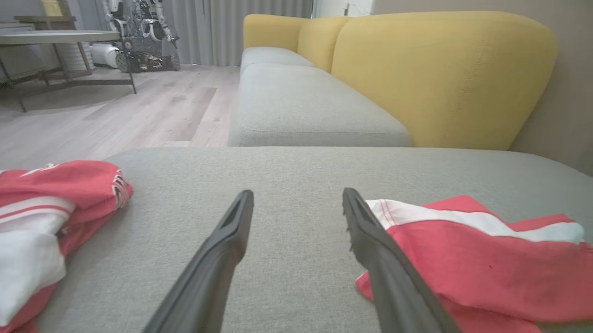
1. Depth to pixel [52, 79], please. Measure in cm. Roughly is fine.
203cm
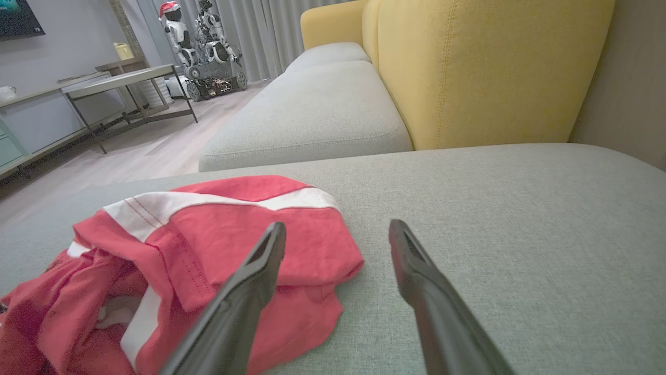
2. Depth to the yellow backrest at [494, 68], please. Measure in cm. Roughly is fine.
45cm
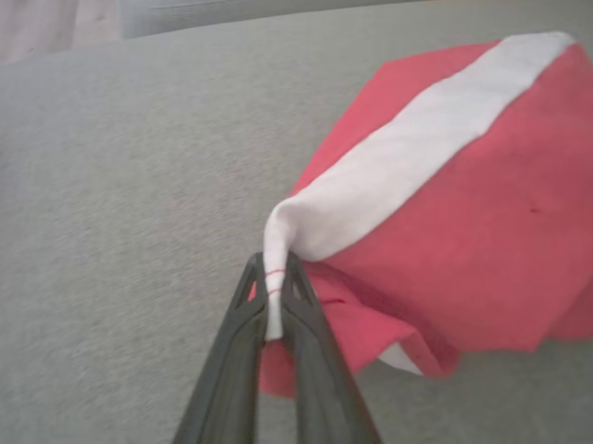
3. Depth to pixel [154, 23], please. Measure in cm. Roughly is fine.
46cm
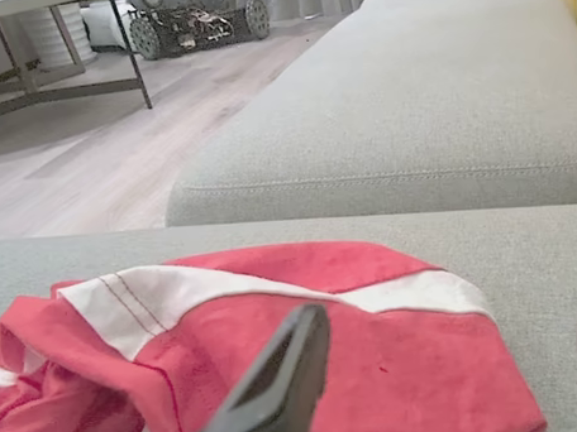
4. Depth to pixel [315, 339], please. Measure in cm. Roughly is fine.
10cm
